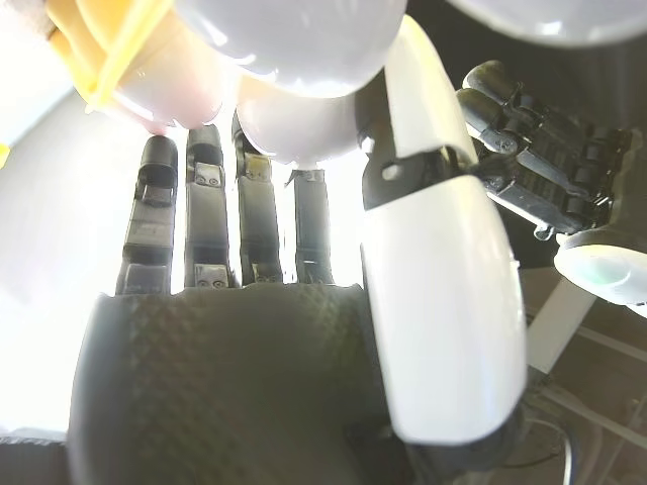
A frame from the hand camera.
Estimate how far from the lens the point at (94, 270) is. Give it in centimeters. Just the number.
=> 33.2
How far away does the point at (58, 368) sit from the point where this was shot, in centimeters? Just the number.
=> 34.8
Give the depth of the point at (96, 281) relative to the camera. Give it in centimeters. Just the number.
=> 33.6
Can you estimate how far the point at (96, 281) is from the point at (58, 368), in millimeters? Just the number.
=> 115
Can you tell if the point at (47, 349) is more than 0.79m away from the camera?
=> no
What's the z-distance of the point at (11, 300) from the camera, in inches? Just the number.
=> 11.9
